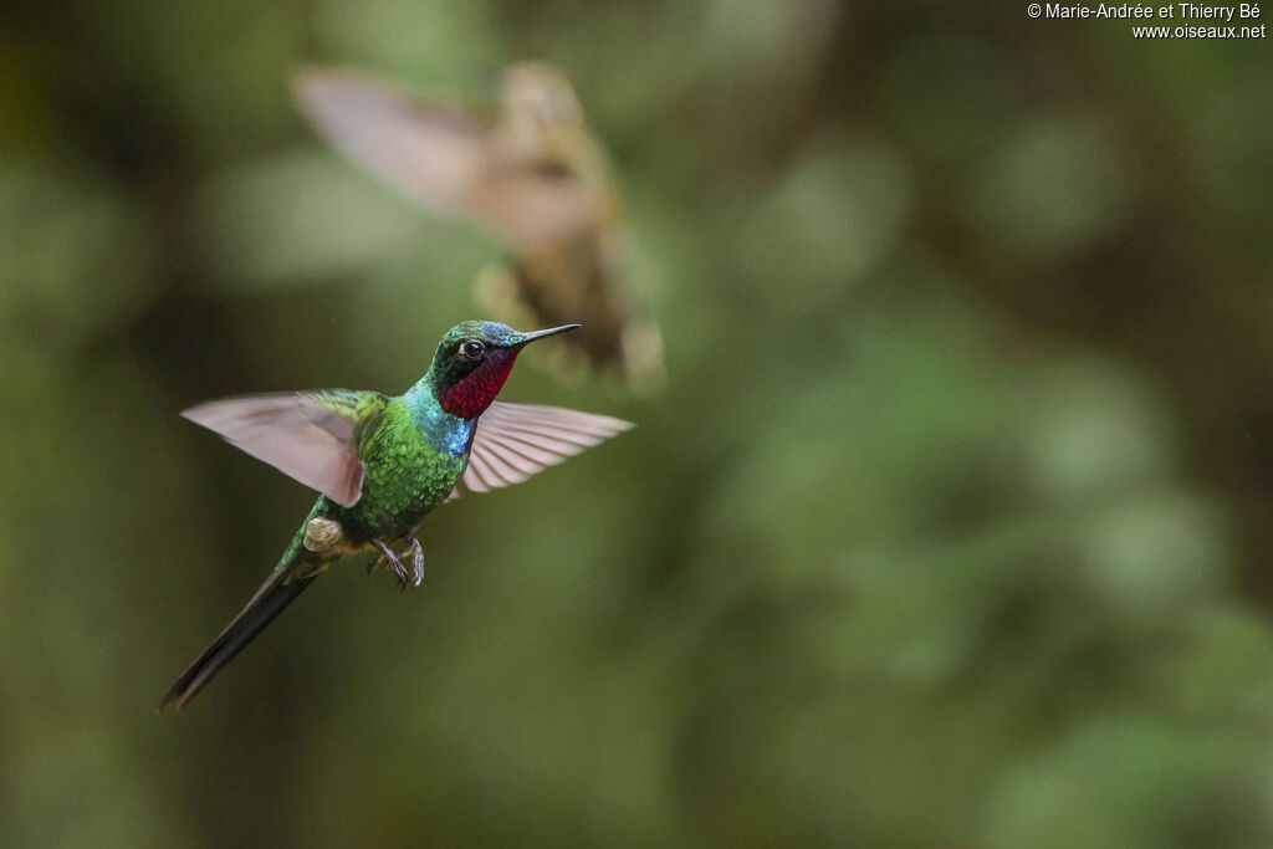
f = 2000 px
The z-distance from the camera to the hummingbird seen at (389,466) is 37cm.
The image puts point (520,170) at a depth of 48cm.
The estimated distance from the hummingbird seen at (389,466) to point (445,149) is 12cm.
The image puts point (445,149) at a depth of 46cm.
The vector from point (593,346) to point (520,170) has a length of 6cm.
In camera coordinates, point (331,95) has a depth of 43cm.
